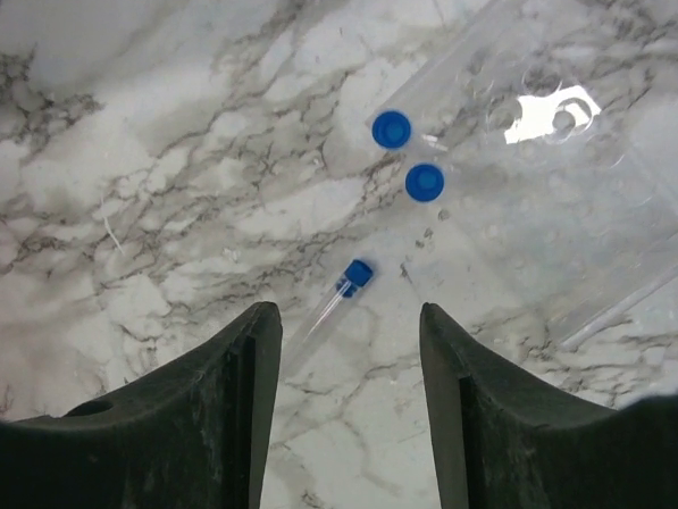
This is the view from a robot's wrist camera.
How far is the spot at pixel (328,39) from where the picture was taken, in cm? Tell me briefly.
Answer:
Roughly 24.9 centimetres from the viewpoint.
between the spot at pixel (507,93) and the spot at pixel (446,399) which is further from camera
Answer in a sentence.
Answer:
The spot at pixel (507,93) is further away.
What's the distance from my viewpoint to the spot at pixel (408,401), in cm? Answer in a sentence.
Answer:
It's roughly 26.5 centimetres from the lens.
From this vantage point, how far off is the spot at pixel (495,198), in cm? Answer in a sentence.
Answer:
It's roughly 23.6 centimetres from the lens.
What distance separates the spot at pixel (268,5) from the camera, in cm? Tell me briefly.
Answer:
Estimated at 25.6 centimetres.
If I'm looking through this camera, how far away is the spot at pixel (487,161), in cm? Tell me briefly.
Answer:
About 23.5 centimetres from the camera.
